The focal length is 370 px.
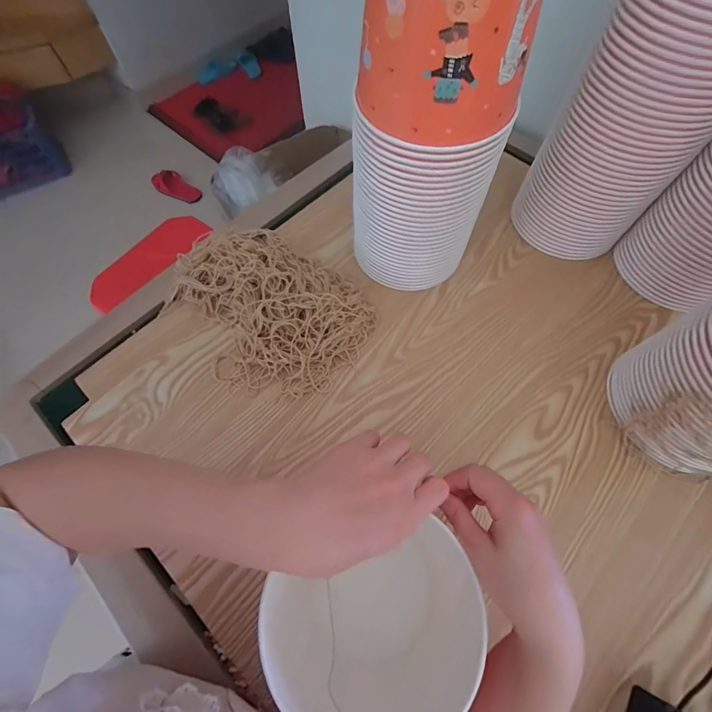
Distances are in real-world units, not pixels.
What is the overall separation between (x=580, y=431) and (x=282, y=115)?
230.5cm

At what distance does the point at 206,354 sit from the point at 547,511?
46.1 cm

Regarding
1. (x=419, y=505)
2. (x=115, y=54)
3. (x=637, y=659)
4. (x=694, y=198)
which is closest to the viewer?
(x=419, y=505)

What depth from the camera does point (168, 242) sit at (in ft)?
2.666

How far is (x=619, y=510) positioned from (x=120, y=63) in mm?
2322

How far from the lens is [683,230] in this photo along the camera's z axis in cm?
46.4

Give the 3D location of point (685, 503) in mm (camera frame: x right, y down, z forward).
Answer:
(370, 166, 416)

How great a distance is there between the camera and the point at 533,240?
1.852 feet

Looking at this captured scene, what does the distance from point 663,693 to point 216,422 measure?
0.533m

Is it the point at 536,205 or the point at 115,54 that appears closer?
the point at 536,205

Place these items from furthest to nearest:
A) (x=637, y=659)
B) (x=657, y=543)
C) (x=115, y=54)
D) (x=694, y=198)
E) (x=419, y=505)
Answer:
(x=115, y=54) > (x=694, y=198) > (x=657, y=543) > (x=637, y=659) > (x=419, y=505)

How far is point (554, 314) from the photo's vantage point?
1.710 feet

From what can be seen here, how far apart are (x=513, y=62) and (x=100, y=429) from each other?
57.7 centimetres

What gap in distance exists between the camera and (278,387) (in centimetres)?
47.8

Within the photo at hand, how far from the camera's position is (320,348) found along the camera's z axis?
47.1cm

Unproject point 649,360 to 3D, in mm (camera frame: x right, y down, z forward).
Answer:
(337, 5, 425)

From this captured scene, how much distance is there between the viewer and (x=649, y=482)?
428 mm

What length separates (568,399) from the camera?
470 millimetres

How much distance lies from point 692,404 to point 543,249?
30.2cm

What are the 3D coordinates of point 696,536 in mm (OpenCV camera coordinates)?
(370, 196, 402)

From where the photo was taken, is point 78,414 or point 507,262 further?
point 507,262

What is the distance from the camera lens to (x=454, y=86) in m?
0.294

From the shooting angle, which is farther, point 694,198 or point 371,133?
point 694,198
